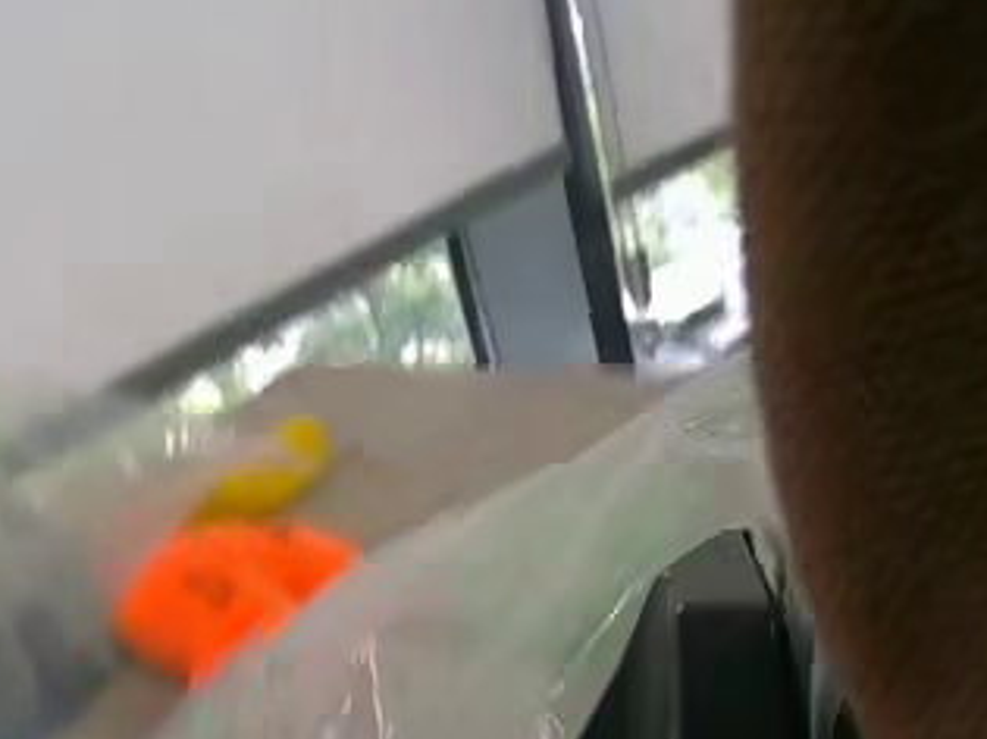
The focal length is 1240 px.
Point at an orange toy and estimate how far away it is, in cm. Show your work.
Pixel: (220, 583)
Opposite edges: (139, 654), (294, 526)
Size in the image = sqrt((294 - 139)^2 + (654 - 526)^2) = 201 px
True size ≈ 7.3 cm
Depth = focal length * true size / size in the image = 1240 * 7.3 / 201 = 45.0 cm
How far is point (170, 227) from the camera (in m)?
0.742
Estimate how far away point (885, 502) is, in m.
0.061
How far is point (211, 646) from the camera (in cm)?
43.4
